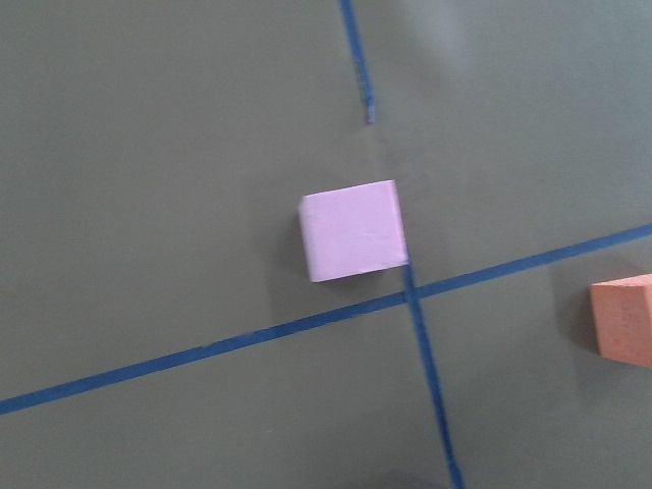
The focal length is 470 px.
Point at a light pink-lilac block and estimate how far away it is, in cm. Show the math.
Location: (351, 226)
Edges: (304, 240), (402, 221)
Span in pixels = sqrt((402 - 304)**2 + (240 - 221)**2) = 100 px
Physical span ~ 6.9 cm
Depth = focal length * physical span / span in pixels = 470 * 6.9 / 100 = 32.4 cm
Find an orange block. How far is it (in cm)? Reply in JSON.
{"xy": [621, 301], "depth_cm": 36.7}
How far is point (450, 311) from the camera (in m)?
0.386
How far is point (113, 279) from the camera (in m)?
0.358
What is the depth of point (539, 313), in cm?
39.5
